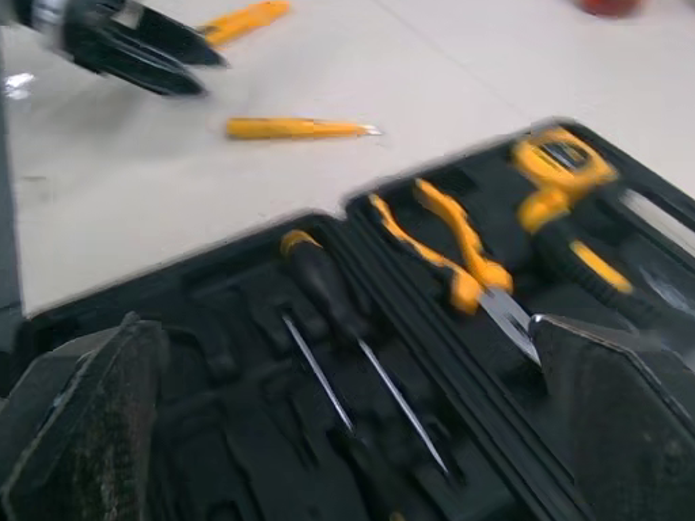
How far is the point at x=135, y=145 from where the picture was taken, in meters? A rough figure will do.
0.43 m or so.
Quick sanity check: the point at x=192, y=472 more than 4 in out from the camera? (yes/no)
Yes.
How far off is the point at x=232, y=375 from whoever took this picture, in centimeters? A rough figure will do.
Estimated at 27 cm.
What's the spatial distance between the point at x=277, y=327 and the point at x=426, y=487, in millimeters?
Estimated: 110 mm.
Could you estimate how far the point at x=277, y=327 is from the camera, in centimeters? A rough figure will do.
It's about 28 cm away.
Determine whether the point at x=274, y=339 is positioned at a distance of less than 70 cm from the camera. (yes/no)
Yes.
